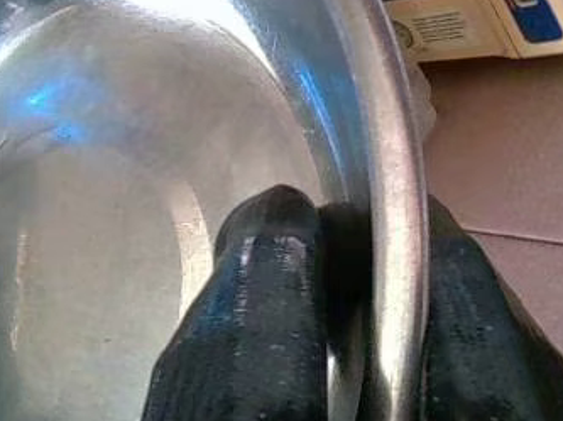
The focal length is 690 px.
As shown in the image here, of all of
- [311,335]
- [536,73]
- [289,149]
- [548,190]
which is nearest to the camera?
[311,335]

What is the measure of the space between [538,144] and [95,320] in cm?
22.4

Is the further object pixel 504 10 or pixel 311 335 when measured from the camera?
pixel 504 10

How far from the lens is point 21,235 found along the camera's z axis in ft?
0.515

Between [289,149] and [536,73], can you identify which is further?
[536,73]

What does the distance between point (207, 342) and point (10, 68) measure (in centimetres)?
12.7

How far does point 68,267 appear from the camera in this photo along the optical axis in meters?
0.146

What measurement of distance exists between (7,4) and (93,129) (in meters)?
0.038

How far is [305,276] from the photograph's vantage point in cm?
6.9

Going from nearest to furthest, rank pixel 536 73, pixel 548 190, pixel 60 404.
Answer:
1. pixel 60 404
2. pixel 548 190
3. pixel 536 73

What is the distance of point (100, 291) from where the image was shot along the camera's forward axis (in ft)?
0.455

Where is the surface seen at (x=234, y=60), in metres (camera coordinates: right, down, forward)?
(-0.009, -0.029, 0.127)

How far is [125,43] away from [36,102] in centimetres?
3.2

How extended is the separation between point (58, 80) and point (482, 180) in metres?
0.205

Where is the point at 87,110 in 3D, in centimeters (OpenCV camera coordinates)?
(-4.4, -2.3, 15.4)

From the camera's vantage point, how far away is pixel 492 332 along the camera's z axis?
0.064 meters

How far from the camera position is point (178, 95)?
0.136 metres

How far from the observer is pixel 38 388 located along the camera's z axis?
0.467 ft

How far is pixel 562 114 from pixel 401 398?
0.267 m

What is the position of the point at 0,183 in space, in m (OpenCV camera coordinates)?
(-0.068, -0.007, 0.166)

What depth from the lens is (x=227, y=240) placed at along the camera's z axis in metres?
0.075

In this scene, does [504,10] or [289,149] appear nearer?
[289,149]

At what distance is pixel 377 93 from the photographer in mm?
75
